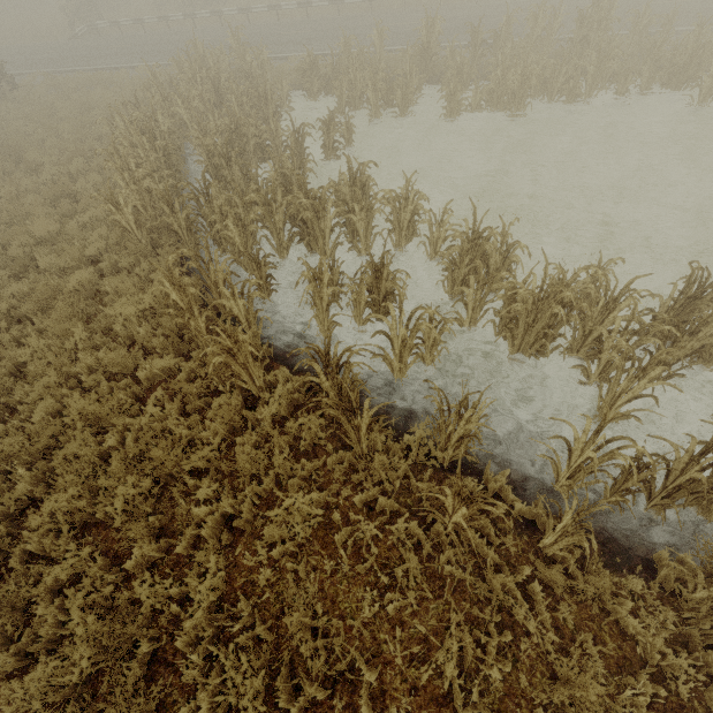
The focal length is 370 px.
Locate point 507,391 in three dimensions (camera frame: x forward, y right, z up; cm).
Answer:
(606, 248, -57)

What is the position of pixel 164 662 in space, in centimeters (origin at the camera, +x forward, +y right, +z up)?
(408, -214, -341)

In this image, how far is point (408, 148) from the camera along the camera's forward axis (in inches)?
496

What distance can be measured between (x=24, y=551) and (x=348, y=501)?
4399 mm

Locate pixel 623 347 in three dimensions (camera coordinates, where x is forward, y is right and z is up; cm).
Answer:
(470, 340, 11)

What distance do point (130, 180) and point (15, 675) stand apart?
368 inches

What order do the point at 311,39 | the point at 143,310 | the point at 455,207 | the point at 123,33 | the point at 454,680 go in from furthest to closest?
1. the point at 123,33
2. the point at 311,39
3. the point at 455,207
4. the point at 143,310
5. the point at 454,680

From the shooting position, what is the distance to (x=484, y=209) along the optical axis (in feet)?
32.5

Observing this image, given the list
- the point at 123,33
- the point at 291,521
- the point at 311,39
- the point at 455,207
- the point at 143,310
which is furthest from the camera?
the point at 123,33

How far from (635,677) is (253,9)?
32.9 metres

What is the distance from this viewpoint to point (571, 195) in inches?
389

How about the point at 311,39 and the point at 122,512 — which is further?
the point at 311,39

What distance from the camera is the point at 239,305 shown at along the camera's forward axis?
20.0ft

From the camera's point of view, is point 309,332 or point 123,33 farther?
point 123,33

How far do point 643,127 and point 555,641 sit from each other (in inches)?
581

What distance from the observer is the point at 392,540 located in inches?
176

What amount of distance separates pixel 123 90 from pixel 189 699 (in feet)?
71.9

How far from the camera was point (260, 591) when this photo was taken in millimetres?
4413

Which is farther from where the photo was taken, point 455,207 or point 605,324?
point 455,207

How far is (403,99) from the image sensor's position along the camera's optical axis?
12.7m

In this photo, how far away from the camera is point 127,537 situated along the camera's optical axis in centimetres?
494

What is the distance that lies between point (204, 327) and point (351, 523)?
4008 mm

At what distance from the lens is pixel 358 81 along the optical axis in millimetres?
12738
